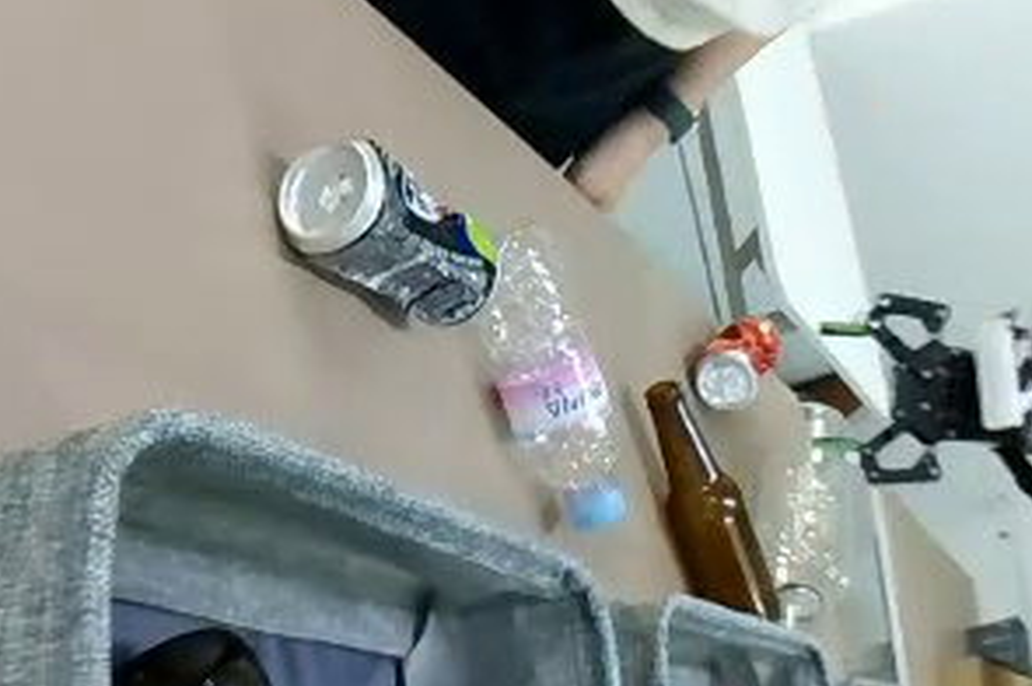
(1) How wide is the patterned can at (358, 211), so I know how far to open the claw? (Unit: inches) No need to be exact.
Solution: 2
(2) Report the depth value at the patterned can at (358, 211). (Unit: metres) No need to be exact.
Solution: 0.50
